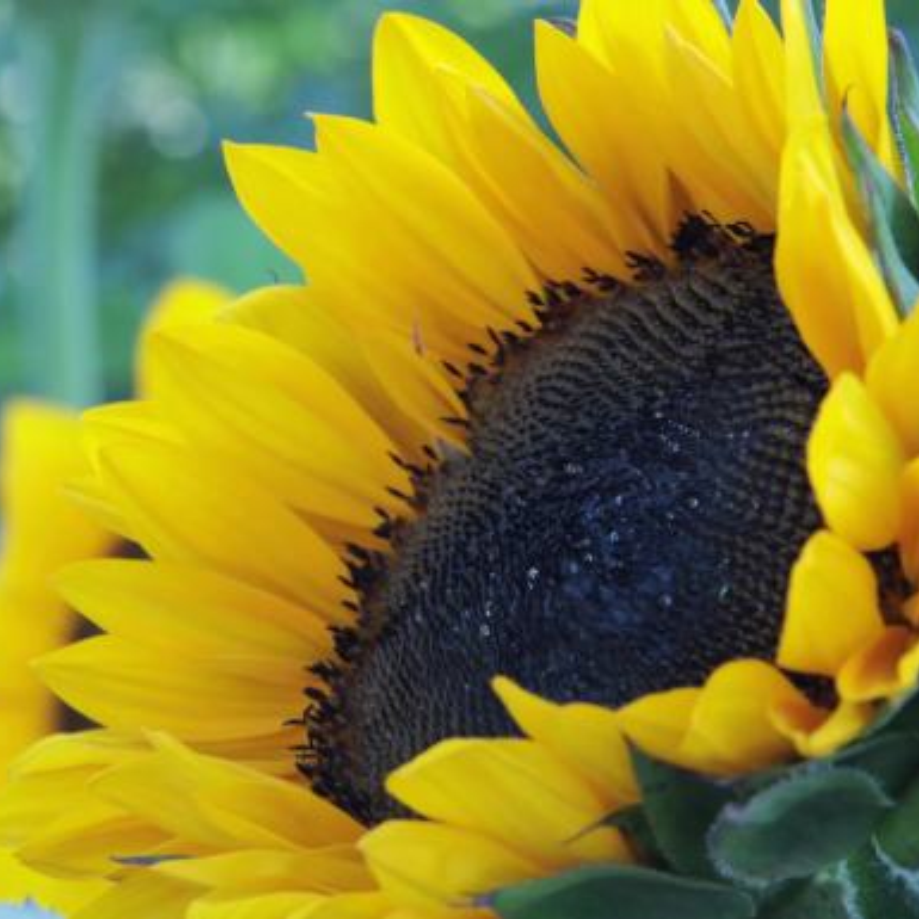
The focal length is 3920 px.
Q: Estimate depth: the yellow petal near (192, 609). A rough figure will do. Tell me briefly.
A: It's about 582 mm away.
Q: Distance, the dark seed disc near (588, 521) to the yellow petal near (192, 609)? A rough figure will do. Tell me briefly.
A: 62 mm
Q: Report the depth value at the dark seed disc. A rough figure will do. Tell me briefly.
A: That's 561 mm.
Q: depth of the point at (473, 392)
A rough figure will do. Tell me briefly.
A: It's roughly 596 mm from the lens.
